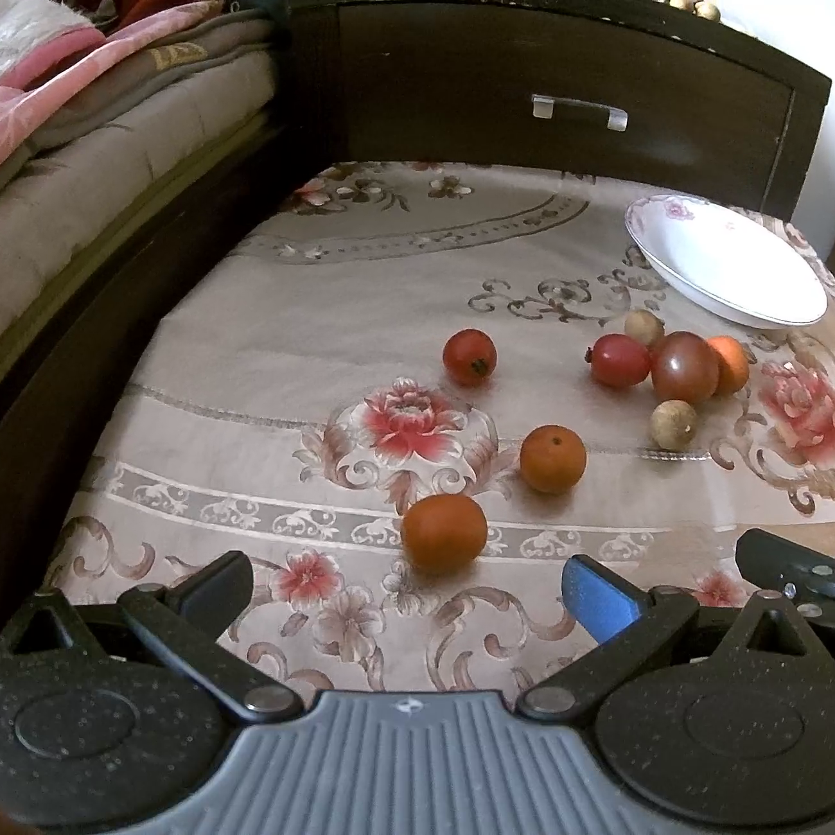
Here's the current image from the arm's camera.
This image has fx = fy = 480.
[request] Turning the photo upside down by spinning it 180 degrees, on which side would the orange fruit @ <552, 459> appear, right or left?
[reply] Left
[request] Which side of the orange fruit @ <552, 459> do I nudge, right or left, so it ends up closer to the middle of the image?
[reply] Right
